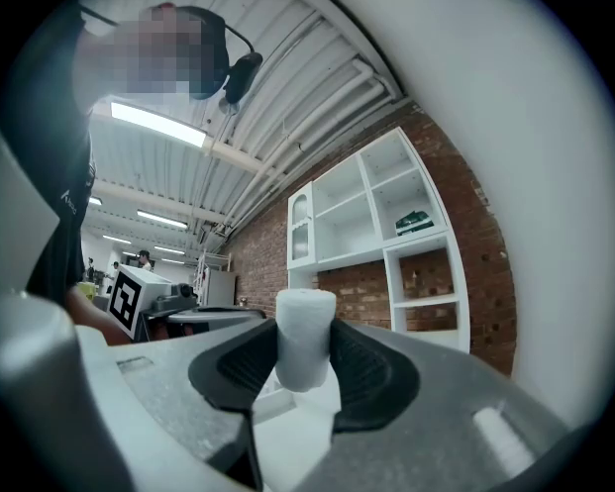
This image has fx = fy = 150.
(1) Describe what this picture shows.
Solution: A fisheye view shows a gripper with black fingers holding a white cylindrical object in a workshop-like room, with a person at the left, a white shelving unit and a brick wall behind.
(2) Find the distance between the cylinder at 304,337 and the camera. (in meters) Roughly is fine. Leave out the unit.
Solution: 0.1
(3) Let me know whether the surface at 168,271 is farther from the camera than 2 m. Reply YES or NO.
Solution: YES.
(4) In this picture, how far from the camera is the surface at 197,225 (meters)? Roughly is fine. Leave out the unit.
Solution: 4.1
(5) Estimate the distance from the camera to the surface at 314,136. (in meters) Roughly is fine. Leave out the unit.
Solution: 1.4
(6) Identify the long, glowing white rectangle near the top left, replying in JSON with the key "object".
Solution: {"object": "ceiling light"}
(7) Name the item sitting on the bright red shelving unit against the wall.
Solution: The shelving unit is white, not red, and the item on it is a dark green object with white markings.
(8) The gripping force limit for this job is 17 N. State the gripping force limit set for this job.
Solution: The gripping force limit is 17 N.
